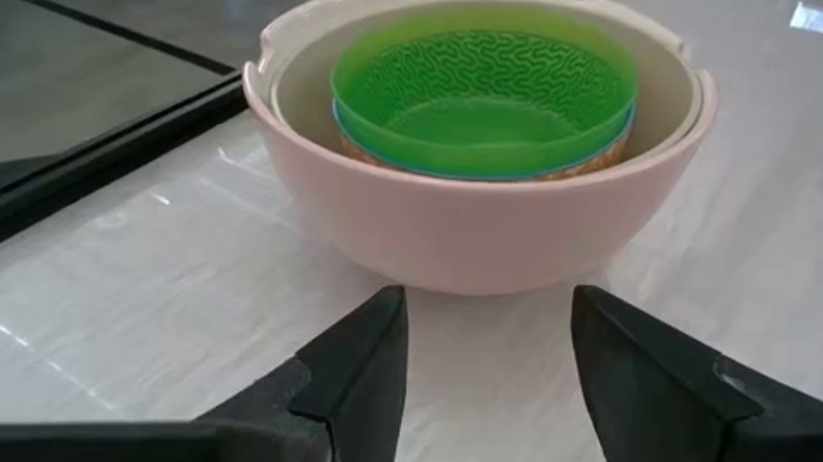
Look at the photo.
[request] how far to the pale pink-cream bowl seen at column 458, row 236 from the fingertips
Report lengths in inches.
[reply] Approximately 2.7 in.
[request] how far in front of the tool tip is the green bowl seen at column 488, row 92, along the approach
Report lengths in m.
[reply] Approximately 0.198 m.
